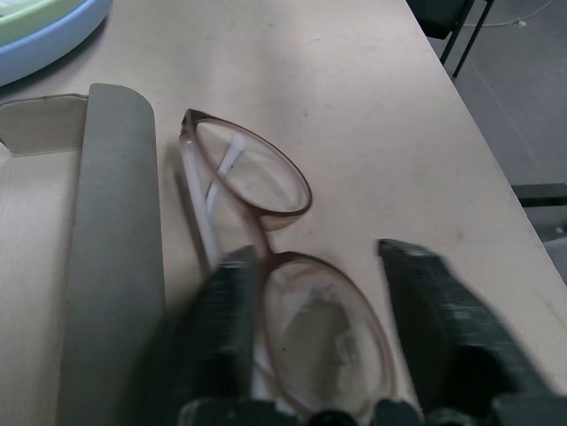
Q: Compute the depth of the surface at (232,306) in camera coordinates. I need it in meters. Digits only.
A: 0.076
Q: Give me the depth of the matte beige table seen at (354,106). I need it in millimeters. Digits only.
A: 161
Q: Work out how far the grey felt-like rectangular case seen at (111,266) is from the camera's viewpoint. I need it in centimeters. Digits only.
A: 8.9
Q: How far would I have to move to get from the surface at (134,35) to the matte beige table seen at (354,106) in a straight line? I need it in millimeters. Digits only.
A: 122
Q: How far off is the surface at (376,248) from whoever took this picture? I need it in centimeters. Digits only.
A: 12.0
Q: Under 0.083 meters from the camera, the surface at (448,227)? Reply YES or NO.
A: NO
